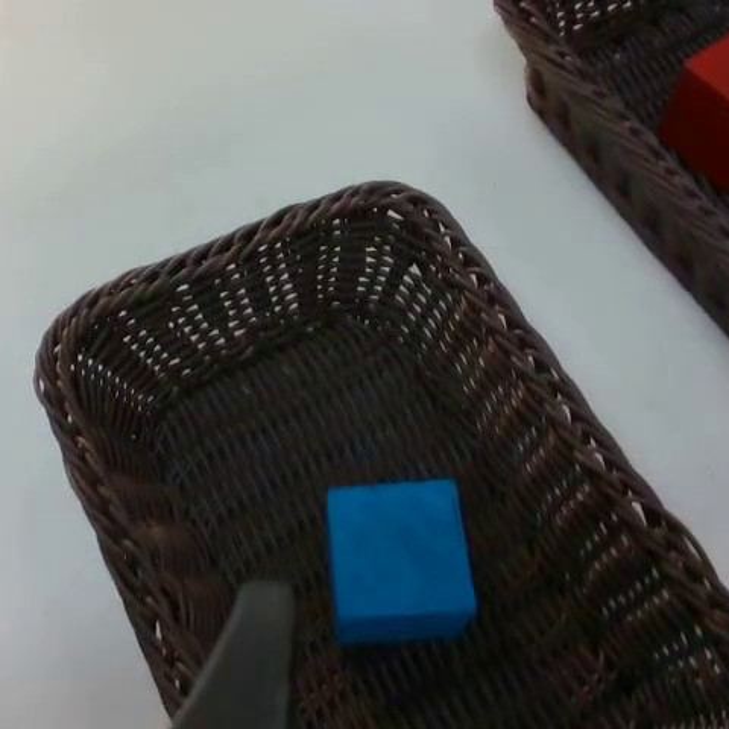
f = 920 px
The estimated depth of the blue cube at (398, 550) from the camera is 33.5 cm.
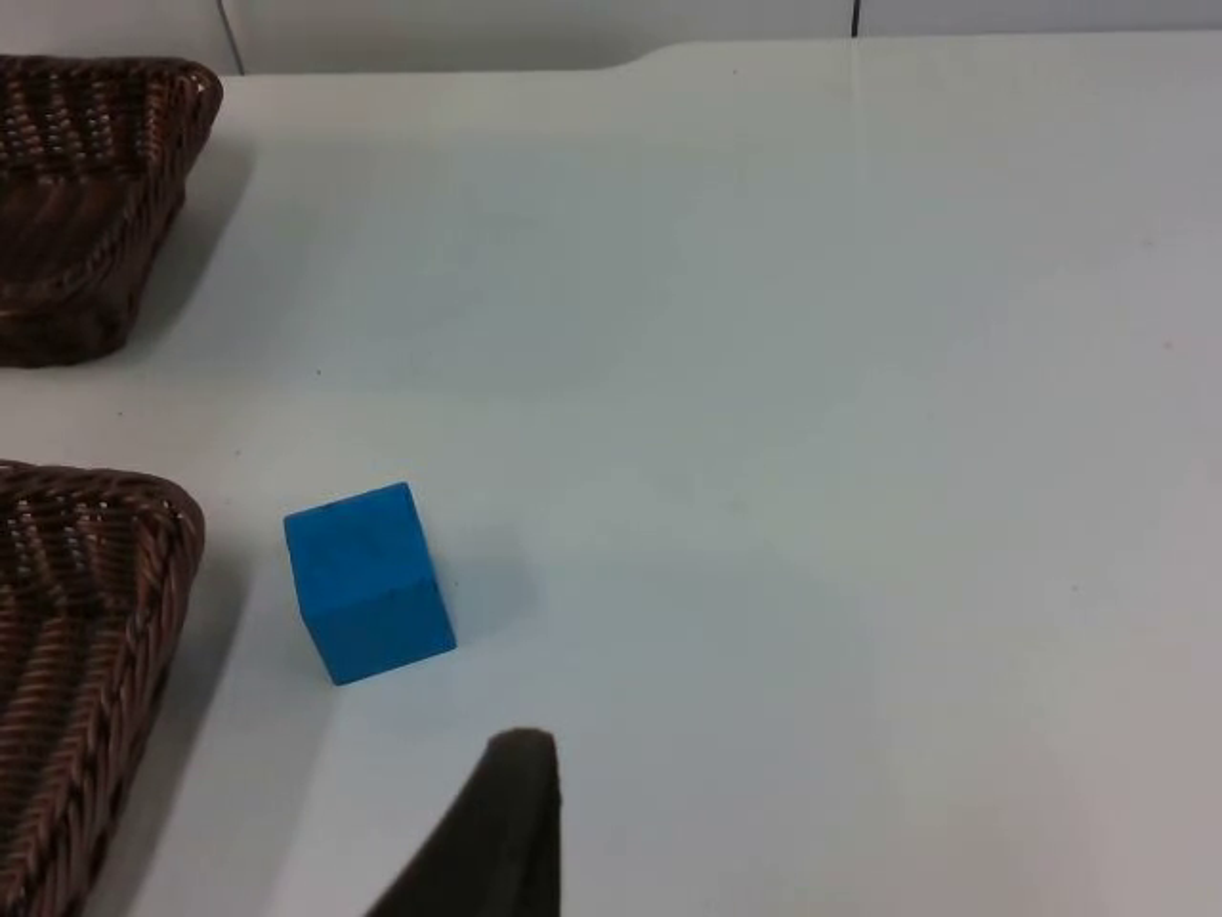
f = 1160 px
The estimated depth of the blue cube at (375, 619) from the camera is 42.3 cm.
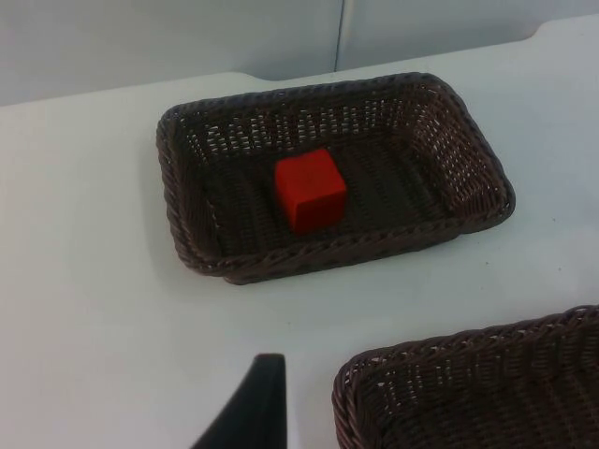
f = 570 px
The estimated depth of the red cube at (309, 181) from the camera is 49.4 cm.
